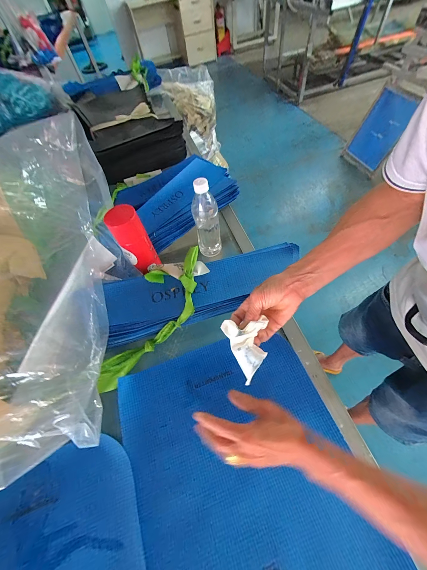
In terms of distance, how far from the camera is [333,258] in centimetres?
33.5

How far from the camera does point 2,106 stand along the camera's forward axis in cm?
103.0

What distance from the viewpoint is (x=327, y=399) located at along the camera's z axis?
1.335 ft

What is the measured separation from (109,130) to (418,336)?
1.019 m

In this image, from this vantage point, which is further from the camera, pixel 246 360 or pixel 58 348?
pixel 58 348

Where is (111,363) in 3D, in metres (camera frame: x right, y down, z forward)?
(-0.217, 0.167, 0.466)

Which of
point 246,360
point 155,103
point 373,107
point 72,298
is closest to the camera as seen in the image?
point 246,360

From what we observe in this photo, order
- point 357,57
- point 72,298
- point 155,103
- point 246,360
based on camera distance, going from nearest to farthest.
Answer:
point 246,360 → point 72,298 → point 155,103 → point 357,57

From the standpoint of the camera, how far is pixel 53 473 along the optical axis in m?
0.370

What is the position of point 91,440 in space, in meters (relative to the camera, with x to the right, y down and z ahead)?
(-0.184, 0.233, 0.331)

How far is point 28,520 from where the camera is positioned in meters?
0.344

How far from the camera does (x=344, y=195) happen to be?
1.463 meters

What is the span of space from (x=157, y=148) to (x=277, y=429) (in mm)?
847

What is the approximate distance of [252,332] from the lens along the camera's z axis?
1.062 feet

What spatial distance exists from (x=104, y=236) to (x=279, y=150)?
5.815 feet

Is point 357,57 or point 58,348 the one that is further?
point 357,57

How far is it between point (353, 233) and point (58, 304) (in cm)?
52.6

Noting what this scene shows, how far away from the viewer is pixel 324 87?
1.861 metres

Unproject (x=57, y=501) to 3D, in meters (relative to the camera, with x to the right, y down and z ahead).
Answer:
(-0.252, 0.350, 0.356)

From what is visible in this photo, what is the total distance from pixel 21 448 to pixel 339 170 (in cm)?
202.2

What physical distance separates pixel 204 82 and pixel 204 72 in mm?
59

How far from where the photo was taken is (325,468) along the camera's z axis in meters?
0.255
